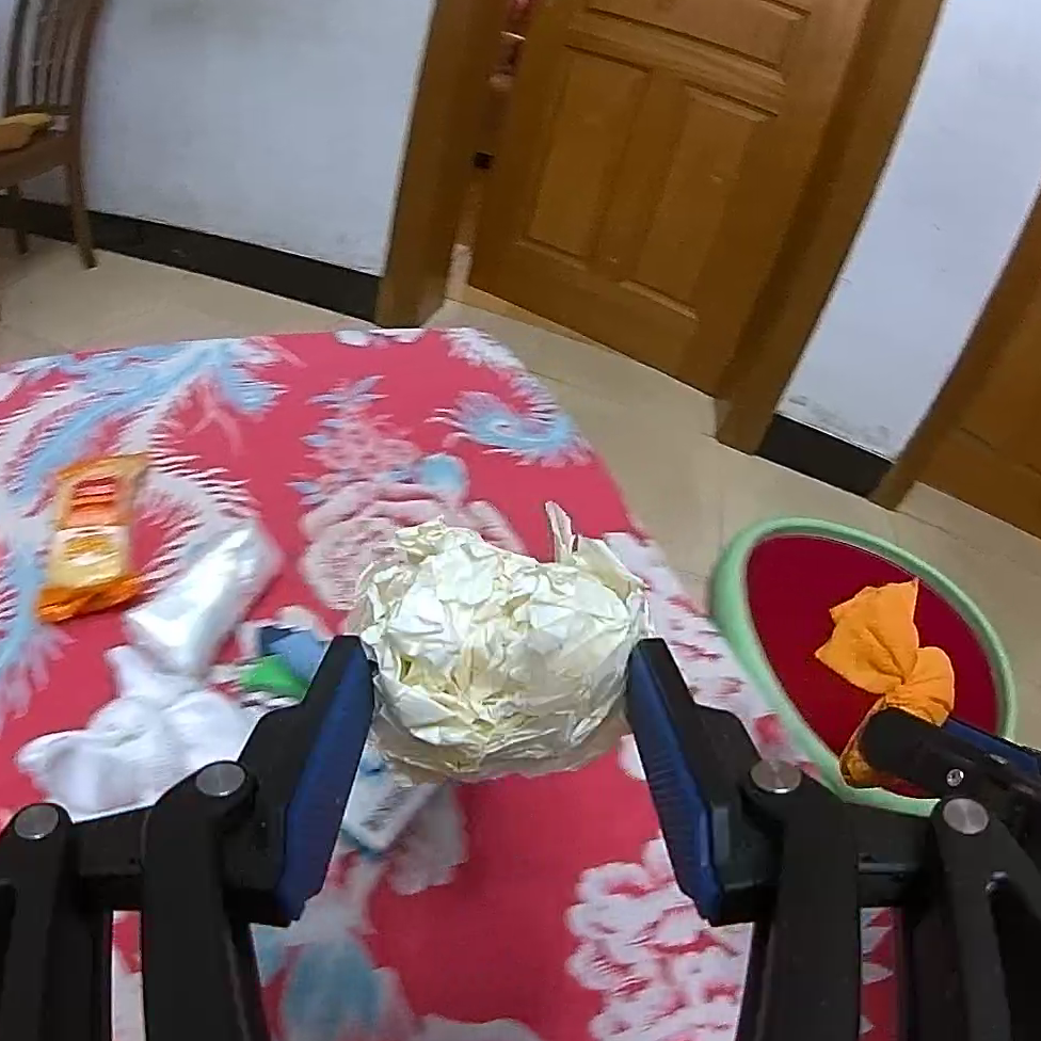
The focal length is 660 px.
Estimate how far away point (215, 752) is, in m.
0.193
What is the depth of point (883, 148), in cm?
103.4
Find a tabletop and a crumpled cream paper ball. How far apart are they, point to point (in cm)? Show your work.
Tabletop: at (513, 898), depth ≈ 20.2 cm
Crumpled cream paper ball: at (501, 650), depth ≈ 11.9 cm
Gap across the image ≈ 11.7 cm
Depth gap = 20.2 - 11.9 = 8.3 cm
Total distance = √(gap across the image² + depth gap²) = √(11.7² + 8.3²) = 14.3 cm
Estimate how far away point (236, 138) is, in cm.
137.0
